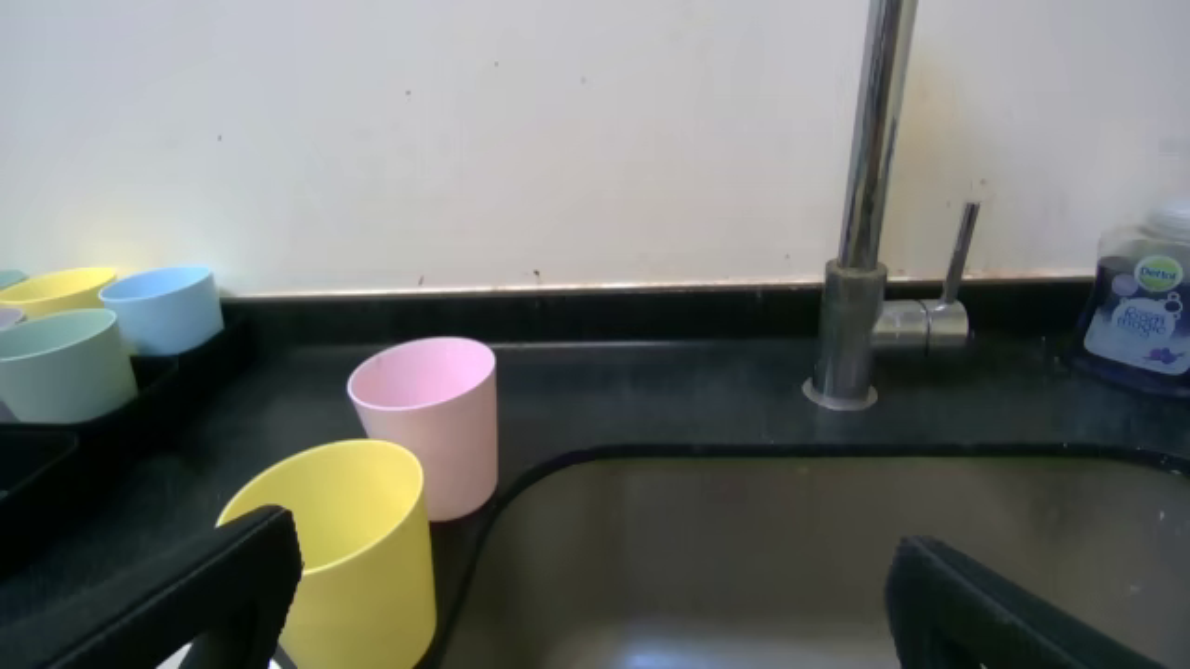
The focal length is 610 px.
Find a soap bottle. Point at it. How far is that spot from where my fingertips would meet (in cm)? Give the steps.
Where the fingertips would meet: pixel (594, 556), depth ≈ 9.7 cm
Soap bottle: pixel (1129, 346), depth ≈ 42.1 cm
Forward = object depth − fingertip depth = 42.1 − 9.7 = 32.4 cm
Right of the fingertips ≈ 37.4 cm
Down from the fingertips ≈ -3.0 cm
Total distance = √(forward² + right² + down²) = √(32.4² + 37.4² + (-3.0)²) = 49.6 cm
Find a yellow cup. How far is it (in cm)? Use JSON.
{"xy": [348, 485], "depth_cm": 27.0}
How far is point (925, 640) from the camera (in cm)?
8.9
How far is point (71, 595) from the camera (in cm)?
31.2
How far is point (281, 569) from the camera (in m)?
0.095
